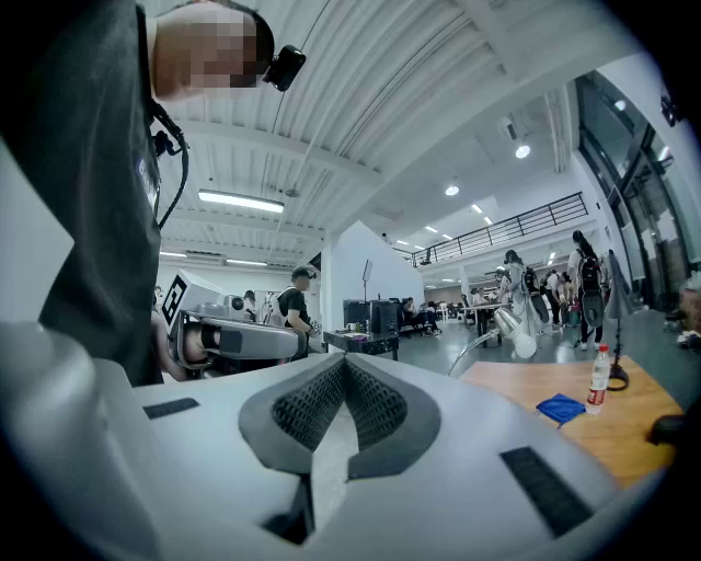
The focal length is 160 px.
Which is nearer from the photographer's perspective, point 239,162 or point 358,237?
point 239,162

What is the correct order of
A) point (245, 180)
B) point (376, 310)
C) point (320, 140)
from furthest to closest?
point (376, 310)
point (245, 180)
point (320, 140)

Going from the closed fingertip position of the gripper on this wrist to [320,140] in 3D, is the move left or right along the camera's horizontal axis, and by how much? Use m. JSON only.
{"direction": "left", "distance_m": 0.308}

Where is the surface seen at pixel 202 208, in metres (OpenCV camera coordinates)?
(-2.590, -1.200, 2.198)

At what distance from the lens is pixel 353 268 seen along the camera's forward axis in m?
3.557

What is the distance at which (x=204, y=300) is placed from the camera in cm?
15.9

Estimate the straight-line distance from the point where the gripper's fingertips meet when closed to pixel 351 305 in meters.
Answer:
3.192

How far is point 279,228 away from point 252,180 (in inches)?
41.80

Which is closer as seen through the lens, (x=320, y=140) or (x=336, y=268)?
(x=320, y=140)

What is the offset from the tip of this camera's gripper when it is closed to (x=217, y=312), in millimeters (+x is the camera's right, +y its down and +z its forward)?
(-152, -10, 58)

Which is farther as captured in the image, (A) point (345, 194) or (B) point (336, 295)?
(B) point (336, 295)

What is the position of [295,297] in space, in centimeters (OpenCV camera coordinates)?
(-38.9, 14.6, 113.8)

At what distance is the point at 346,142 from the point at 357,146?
135 millimetres

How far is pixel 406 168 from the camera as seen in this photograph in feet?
5.228

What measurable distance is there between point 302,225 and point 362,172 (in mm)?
1800

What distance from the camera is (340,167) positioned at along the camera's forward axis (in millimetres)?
1672

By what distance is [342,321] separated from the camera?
3.127m

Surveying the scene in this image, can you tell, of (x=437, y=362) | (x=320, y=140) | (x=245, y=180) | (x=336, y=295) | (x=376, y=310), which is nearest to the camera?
(x=320, y=140)

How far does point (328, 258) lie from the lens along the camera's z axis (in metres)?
3.253

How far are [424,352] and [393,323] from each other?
3.721 ft

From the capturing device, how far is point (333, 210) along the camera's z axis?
2.831m

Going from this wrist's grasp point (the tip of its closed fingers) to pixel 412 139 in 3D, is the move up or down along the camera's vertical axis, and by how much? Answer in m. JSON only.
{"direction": "up", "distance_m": 1.563}

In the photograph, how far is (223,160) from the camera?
1.433m

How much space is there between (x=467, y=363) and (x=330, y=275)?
277.2 centimetres

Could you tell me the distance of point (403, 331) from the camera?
4.376 meters

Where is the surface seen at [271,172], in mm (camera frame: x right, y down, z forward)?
(-1009, -1342, 1796)

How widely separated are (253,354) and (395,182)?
222.2 centimetres
